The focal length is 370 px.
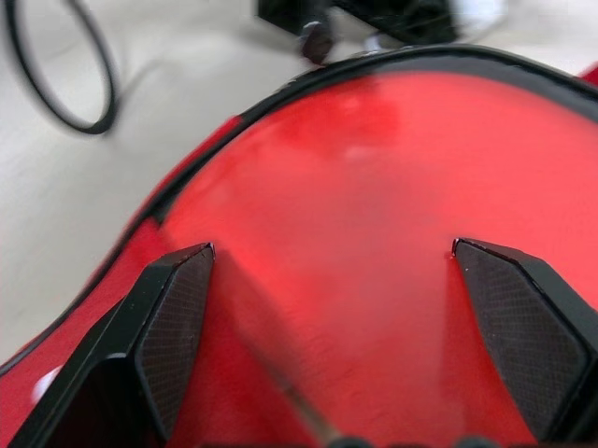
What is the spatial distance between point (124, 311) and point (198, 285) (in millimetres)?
24

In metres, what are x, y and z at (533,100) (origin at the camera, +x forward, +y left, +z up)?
(0.125, -0.081, 0.042)

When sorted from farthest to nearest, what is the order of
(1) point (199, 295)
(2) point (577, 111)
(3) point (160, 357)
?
(2) point (577, 111)
(1) point (199, 295)
(3) point (160, 357)

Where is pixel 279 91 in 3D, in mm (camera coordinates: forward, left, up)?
(130, 5, 47)

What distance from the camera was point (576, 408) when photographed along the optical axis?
6.1 cm

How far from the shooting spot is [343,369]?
3.39 inches

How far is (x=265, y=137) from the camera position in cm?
12.2

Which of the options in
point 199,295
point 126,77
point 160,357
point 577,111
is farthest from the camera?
point 126,77

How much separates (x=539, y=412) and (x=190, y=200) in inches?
3.92

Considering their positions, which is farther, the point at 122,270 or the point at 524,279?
the point at 122,270

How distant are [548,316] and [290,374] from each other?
2.13 inches

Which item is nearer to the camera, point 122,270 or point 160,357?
point 160,357

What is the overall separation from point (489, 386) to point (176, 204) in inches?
3.82

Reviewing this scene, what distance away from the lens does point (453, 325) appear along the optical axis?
0.301 feet

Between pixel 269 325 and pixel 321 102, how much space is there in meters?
0.078

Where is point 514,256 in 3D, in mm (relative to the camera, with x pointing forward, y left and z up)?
(78, -47, -7)

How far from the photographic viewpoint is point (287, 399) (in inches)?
3.24

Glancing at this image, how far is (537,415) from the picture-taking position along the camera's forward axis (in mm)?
69

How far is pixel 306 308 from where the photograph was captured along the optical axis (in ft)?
0.309

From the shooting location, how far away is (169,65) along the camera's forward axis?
0.183 metres

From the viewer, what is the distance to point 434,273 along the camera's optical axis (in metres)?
0.098

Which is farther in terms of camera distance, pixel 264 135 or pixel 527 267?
pixel 264 135

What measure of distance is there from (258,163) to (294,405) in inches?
2.77
